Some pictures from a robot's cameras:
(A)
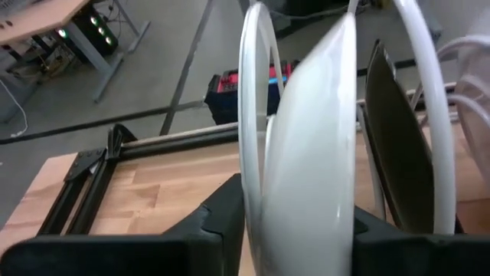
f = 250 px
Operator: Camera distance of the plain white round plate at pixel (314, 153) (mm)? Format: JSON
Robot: {"estimate_mm": 72}
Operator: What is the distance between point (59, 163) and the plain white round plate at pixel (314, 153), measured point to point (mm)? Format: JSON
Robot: {"estimate_mm": 564}
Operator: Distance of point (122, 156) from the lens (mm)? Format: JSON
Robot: {"estimate_mm": 424}
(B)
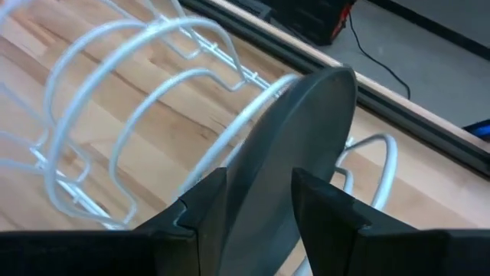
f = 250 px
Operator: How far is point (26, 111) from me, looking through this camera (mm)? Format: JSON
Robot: {"estimate_mm": 329}
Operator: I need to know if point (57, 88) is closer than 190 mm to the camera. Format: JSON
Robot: {"estimate": false}
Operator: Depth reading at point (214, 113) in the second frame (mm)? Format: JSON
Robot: {"estimate_mm": 315}
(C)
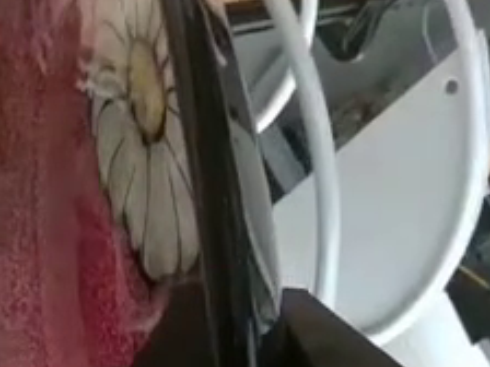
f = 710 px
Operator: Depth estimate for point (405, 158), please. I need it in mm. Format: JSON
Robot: {"estimate_mm": 220}
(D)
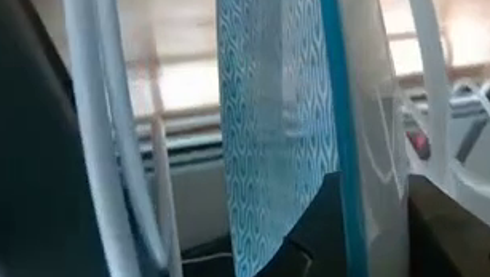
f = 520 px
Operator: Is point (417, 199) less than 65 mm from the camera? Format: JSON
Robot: {"estimate": false}
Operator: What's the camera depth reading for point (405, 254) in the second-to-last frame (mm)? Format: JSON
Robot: {"estimate_mm": 226}
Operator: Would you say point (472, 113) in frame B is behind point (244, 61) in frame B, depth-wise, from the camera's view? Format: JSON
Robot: {"estimate": true}
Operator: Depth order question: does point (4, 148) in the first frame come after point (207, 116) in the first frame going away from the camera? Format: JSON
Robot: {"estimate": true}
